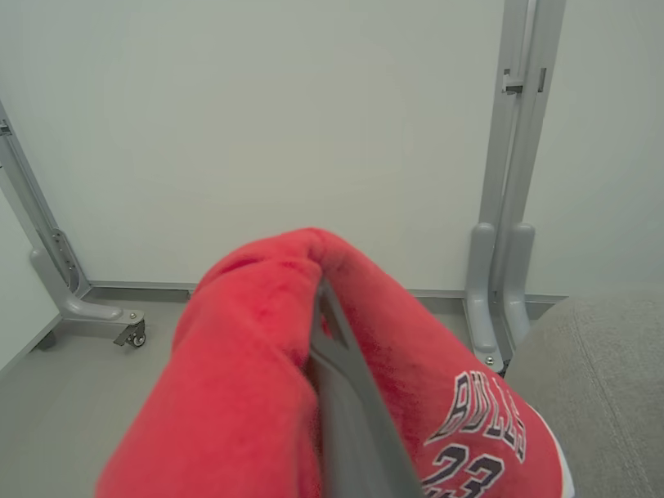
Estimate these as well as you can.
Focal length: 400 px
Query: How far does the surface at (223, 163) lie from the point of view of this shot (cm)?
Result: roughly 77.2 centimeters
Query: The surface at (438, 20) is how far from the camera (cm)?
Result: roughly 61.6 centimeters
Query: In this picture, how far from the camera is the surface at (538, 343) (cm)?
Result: roughly 45.1 centimeters
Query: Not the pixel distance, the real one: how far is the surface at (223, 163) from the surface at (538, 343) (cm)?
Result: roughly 59.9 centimeters
